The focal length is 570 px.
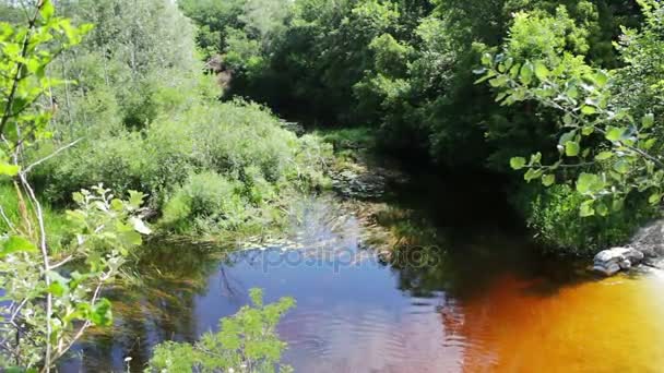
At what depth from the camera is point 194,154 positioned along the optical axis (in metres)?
15.7

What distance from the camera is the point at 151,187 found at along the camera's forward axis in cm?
1530

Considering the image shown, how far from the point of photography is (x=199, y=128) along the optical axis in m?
16.5

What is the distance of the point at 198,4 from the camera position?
5362 centimetres

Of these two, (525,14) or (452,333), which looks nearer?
(452,333)

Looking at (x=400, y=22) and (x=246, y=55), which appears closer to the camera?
(x=400, y=22)

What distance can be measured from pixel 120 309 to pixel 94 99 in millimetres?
9656

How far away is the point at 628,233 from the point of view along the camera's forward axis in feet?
38.0

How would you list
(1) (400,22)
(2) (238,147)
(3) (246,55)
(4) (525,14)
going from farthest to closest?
(3) (246,55) > (1) (400,22) > (2) (238,147) > (4) (525,14)

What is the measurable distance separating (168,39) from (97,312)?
22340 mm

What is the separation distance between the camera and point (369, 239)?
45.2 feet

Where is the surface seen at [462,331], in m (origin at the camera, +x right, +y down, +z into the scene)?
(2.10, 2.33, 9.26)

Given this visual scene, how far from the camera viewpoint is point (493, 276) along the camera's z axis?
11422 millimetres

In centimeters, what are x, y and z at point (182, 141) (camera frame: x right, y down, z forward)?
(-406, -123, 1562)

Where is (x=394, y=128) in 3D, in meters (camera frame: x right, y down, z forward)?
(2.50, -2.33, 22.91)

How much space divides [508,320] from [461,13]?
11359mm

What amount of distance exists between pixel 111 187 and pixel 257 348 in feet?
38.7

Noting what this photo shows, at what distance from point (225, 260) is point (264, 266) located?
3.41ft

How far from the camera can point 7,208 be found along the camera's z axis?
12891 millimetres

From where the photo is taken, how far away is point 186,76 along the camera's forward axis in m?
22.7

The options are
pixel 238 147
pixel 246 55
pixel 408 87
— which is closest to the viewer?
pixel 238 147

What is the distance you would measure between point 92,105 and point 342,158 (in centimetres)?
916

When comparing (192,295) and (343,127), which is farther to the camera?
(343,127)
